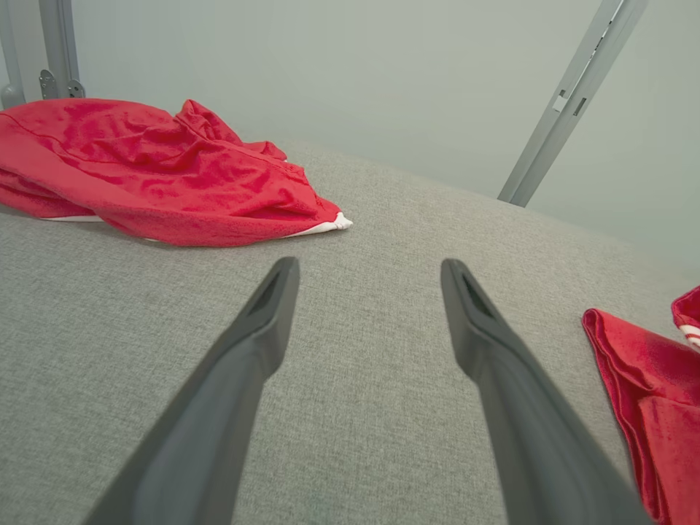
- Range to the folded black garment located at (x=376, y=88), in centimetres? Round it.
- Not found
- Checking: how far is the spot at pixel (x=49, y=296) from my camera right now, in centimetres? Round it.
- Approx. 20 cm
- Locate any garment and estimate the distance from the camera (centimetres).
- (x=676, y=438), 20 cm
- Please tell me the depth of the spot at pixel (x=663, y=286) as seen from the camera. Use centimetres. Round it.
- Approx. 39 cm
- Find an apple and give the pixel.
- Not in this picture
